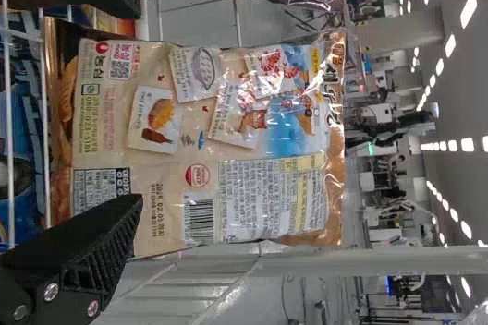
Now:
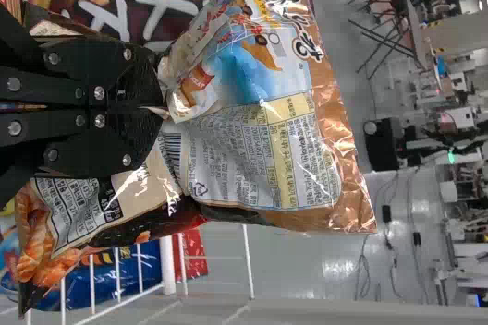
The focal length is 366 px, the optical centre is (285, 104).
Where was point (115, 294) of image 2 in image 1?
hidden
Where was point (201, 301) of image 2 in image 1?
[200, 262]
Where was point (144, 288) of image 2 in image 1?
hidden
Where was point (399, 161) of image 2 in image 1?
hidden
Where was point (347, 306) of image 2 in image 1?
[368, 254]
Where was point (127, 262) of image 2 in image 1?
hidden
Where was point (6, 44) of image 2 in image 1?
on the gripper
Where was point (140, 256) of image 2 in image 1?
hidden
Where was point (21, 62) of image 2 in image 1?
on the gripper
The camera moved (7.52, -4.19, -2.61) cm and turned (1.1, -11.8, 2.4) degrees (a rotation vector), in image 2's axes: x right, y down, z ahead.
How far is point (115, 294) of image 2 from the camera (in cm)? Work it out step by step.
Same point in image 1: hidden, so can't triangulate
Estimated depth ≈ 35.1 cm
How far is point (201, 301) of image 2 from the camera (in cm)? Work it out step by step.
Same point in image 1: (200, 262)
Lens distortion: small
With the camera's turn undone = (200, 262) rotated by (-1.1, 11.8, -2.4) degrees = (283, 268)
Parallax in x = 283 − 201 = 82 px
Pixels from centre = 283 − 285 = -2 px
Depth = (focal length × move right − pixels from centre × move ahead) ÷ parallax = (366 × 7.52 − (-2) × (-2.61)) ÷ 82 = (2752.32 − 5.22) ÷ 82 = 2747.1 ÷ 82 = 33.5 cm
